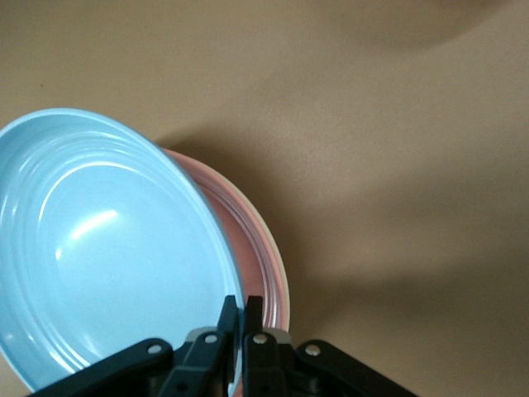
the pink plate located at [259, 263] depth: 0.197 metres.
